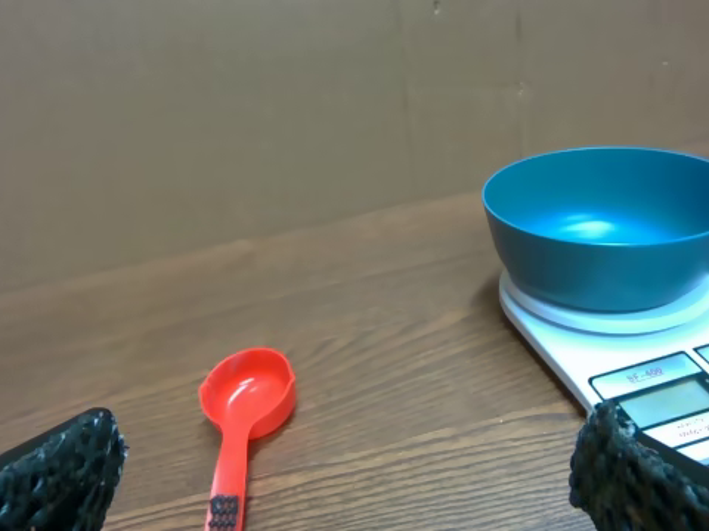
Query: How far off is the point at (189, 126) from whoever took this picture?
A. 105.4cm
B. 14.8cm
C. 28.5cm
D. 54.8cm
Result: D
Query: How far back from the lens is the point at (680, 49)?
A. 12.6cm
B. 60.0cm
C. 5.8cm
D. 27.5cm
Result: B
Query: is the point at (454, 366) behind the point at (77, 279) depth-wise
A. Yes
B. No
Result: B
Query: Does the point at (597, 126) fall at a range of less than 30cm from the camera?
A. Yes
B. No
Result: B
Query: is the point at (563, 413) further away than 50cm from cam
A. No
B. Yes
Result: A
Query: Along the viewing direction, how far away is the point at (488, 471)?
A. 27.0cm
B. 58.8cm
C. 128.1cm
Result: A
